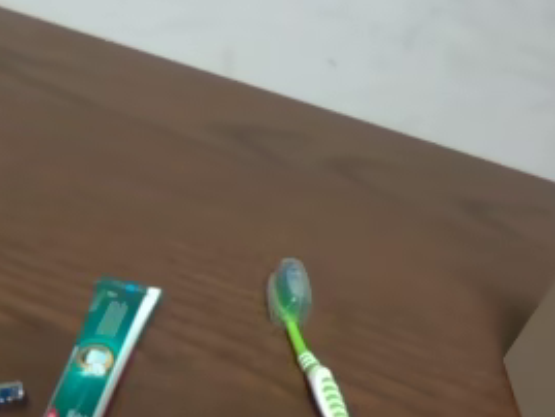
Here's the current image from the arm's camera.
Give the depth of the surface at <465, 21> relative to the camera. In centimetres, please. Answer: Approx. 57 cm
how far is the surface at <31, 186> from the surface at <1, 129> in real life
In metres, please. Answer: Approx. 0.07 m
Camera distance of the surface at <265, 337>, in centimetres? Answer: Approx. 35 cm
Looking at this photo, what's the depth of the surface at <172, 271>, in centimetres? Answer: Approx. 38 cm
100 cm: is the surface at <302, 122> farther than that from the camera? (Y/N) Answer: N
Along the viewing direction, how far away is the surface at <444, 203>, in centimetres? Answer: Approx. 53 cm
